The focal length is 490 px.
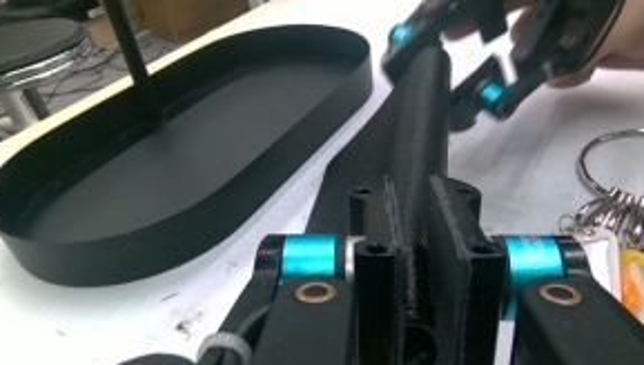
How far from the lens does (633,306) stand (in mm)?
179

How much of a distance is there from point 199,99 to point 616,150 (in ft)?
1.031

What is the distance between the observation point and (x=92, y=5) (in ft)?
8.465

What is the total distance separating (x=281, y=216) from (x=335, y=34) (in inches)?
8.49

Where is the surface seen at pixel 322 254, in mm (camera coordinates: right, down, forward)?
(0, 13, 88)

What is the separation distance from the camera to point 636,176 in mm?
255

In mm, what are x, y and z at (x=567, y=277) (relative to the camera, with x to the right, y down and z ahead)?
(41, 16, 76)

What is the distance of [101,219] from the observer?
29.9 cm

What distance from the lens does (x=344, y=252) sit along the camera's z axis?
8.8cm

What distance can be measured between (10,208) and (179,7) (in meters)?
2.400

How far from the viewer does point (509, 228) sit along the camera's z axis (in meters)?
0.239

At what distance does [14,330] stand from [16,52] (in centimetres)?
97.7

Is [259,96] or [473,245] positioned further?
[259,96]

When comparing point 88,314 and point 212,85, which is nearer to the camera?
point 88,314

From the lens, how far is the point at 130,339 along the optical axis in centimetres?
22.1

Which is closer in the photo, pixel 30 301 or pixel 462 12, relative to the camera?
pixel 30 301

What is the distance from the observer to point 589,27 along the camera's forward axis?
0.743 ft

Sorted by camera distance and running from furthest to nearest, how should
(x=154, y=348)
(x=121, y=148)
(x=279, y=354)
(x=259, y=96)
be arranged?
(x=259, y=96) > (x=121, y=148) > (x=154, y=348) > (x=279, y=354)

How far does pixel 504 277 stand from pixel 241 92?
364 millimetres

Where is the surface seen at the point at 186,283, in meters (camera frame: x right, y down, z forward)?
(-0.067, 0.051, 0.244)

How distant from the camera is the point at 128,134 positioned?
376 mm

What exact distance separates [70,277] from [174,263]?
0.164 ft

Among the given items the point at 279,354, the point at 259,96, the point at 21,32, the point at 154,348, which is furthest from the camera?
the point at 21,32
